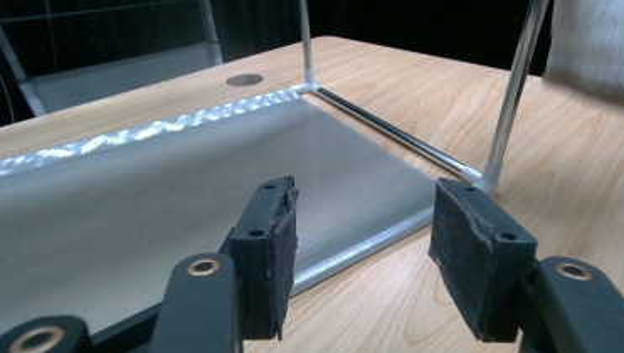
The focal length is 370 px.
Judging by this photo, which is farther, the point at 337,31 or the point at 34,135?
the point at 337,31

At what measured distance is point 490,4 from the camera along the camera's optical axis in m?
0.970

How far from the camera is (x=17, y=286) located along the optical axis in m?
0.218

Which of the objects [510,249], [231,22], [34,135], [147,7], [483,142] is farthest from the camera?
[231,22]

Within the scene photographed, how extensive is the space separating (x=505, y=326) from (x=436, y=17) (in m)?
1.248

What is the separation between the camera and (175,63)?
165.9cm

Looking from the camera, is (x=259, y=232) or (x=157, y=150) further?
(x=157, y=150)

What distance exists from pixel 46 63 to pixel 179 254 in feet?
5.422

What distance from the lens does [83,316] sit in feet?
0.647

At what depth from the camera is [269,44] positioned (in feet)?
7.537

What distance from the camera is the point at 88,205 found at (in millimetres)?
281

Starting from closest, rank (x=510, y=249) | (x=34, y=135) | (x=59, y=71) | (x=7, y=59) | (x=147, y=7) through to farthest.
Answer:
1. (x=510, y=249)
2. (x=34, y=135)
3. (x=7, y=59)
4. (x=59, y=71)
5. (x=147, y=7)

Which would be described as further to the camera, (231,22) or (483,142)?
(231,22)

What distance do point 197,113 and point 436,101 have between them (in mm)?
268

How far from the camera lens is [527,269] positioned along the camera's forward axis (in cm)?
7.1

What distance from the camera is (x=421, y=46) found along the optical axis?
1.236m

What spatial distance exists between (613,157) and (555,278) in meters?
0.319

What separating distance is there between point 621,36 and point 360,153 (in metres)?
0.192

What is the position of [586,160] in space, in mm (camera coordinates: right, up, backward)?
(233, 14, -297)

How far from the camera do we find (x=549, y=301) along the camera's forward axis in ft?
0.197

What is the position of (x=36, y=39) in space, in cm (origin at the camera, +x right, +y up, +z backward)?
(-104.8, 52.1, -145.3)

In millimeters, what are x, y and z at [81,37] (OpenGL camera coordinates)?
(-951, 573, -1567)

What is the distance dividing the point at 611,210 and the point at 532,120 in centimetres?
14.6
